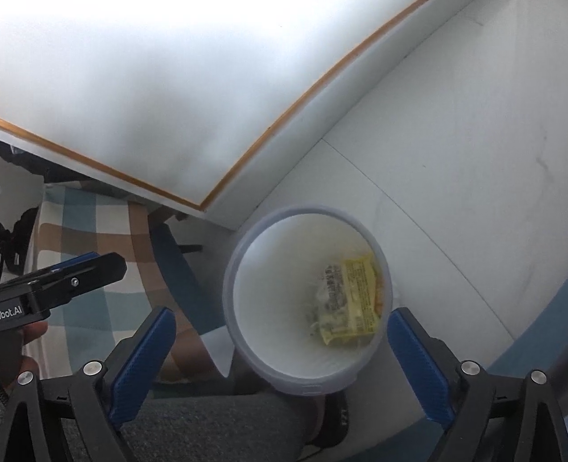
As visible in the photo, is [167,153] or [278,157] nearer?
[167,153]

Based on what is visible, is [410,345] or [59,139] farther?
[59,139]

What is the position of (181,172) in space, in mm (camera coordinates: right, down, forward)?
(-181, -103, 453)

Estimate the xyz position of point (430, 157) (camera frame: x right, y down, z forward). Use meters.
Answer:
(0.264, -0.133, 0.435)

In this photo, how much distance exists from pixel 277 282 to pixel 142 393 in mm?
316

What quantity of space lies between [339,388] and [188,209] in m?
0.424

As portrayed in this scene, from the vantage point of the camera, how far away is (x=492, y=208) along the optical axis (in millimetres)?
355

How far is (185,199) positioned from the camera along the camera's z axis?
503mm

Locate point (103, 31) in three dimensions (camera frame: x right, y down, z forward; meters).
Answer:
(-0.222, -0.246, 0.216)

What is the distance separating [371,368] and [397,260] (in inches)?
7.36

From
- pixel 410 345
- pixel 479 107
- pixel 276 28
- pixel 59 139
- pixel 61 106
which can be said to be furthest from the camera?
pixel 479 107

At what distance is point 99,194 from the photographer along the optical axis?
416mm

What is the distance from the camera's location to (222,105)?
40.2 centimetres

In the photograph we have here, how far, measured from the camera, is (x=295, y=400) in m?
0.282

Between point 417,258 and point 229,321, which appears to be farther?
point 417,258

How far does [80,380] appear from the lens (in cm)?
5.4

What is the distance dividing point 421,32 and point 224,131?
0.517 meters

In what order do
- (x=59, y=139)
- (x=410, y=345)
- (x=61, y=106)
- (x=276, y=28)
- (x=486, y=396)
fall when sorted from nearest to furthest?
(x=486, y=396), (x=410, y=345), (x=61, y=106), (x=59, y=139), (x=276, y=28)

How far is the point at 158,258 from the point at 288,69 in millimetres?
403

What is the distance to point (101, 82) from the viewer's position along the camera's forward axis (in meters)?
0.265

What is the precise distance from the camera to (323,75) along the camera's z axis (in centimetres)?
44.9

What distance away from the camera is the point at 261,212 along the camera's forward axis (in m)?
0.608

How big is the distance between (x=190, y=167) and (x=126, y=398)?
444mm
